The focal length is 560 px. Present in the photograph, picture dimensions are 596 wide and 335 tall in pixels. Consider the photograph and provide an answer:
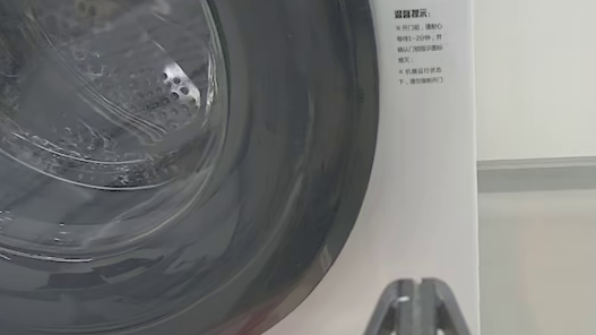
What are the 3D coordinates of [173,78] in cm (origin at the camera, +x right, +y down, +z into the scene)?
(-8.4, -5.9, 45.2)

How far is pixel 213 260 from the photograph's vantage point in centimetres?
43.4

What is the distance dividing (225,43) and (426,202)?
6.57 inches

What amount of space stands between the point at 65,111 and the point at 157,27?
0.11 metres

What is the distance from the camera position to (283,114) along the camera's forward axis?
1.258ft

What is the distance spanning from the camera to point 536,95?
3.083 ft

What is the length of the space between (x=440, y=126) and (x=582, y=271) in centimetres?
58.5

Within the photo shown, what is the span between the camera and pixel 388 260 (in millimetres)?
438

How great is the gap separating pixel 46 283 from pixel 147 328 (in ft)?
0.28

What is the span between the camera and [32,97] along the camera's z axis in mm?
489

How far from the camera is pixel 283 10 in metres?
0.36

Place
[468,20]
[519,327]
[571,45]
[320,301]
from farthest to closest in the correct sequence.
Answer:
[571,45]
[519,327]
[320,301]
[468,20]

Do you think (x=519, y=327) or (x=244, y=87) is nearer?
(x=244, y=87)

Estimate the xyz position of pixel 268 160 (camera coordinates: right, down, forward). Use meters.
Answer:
(-0.018, -0.004, 0.399)

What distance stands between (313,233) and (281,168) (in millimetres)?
50

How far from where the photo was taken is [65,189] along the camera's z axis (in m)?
0.50

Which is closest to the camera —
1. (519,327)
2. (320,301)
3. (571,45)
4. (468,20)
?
(468,20)

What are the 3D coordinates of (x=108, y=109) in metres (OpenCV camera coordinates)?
(-0.135, -0.039, 0.478)

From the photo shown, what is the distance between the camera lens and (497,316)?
763 millimetres

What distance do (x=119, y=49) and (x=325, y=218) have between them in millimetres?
185

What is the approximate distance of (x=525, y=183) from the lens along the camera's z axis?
1080 mm

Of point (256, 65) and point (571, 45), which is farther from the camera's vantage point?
point (571, 45)
